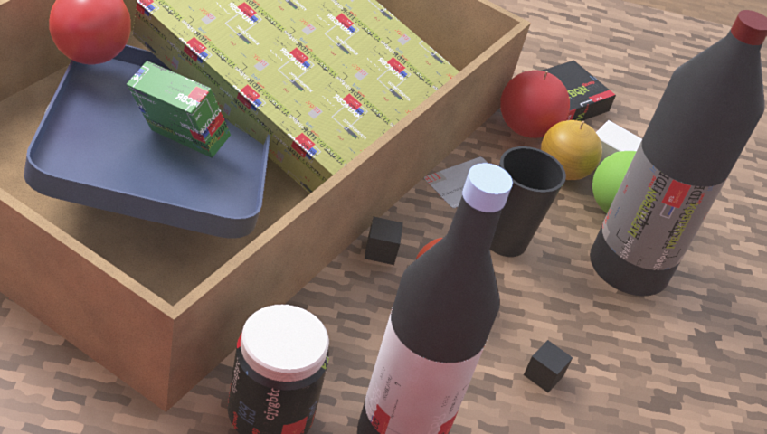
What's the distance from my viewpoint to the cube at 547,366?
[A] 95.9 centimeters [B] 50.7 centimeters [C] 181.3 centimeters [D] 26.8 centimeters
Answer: [A] 95.9 centimeters
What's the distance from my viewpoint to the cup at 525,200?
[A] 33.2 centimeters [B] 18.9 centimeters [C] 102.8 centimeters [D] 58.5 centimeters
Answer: [C] 102.8 centimeters
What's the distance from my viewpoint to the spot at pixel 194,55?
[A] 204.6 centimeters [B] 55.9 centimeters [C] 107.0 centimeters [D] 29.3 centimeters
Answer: [C] 107.0 centimeters
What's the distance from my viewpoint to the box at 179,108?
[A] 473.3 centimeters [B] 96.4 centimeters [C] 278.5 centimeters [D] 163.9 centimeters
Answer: [B] 96.4 centimeters
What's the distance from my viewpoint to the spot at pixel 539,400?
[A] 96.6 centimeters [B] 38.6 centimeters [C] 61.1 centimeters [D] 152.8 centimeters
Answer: [A] 96.6 centimeters
